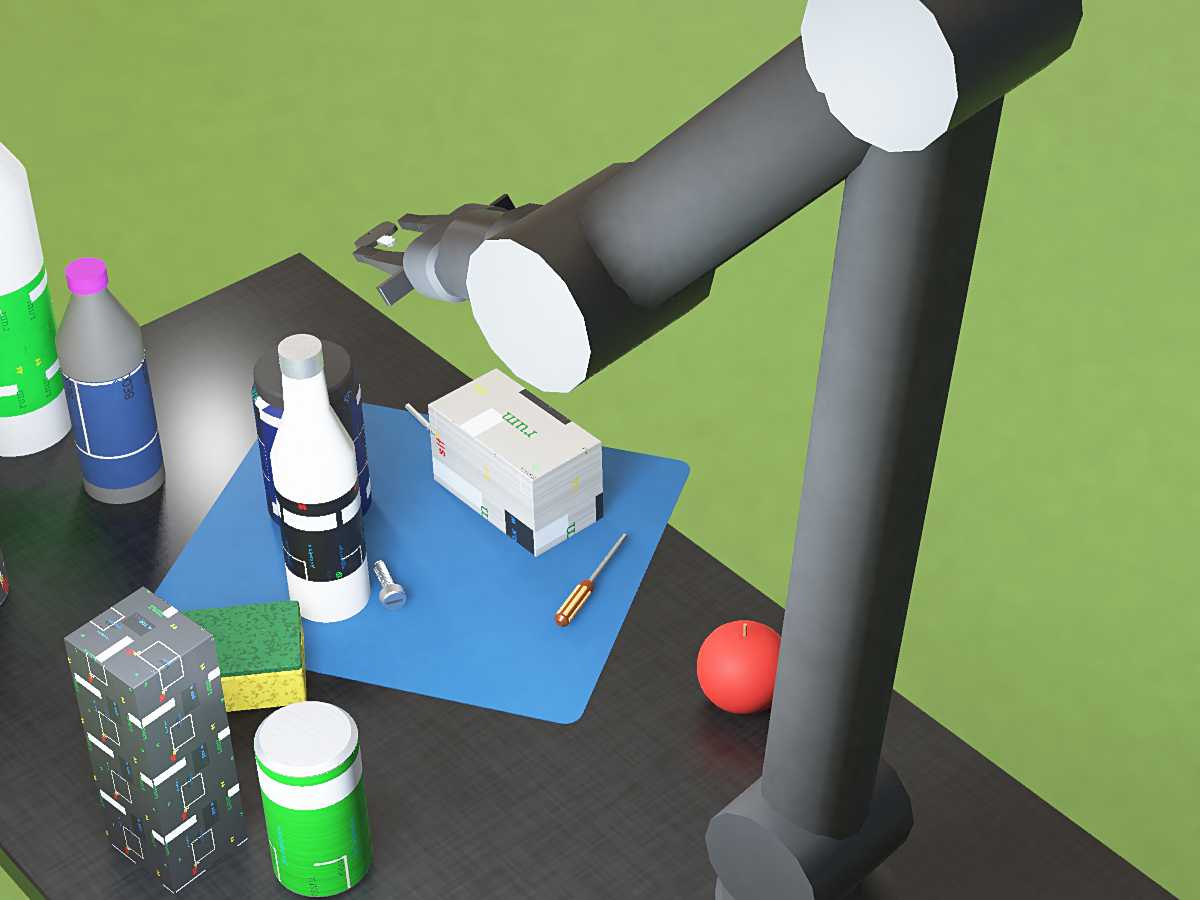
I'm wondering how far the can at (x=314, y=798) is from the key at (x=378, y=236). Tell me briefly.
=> Best guess: 1.2 feet.
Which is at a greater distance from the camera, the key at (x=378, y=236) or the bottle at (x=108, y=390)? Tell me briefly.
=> The bottle is further.
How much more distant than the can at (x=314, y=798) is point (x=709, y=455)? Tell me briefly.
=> Just about 4.7 feet.
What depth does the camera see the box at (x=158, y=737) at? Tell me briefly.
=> Its depth is about 5.0 feet.
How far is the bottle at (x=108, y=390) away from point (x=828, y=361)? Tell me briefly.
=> The distance is about 2.5 feet.
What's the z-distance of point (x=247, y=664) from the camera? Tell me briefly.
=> The depth is 5.7 feet.
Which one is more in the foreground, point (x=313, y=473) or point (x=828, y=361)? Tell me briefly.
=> Point (x=828, y=361) is nearer.
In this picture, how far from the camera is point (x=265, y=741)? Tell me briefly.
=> 5.1 feet from the camera.
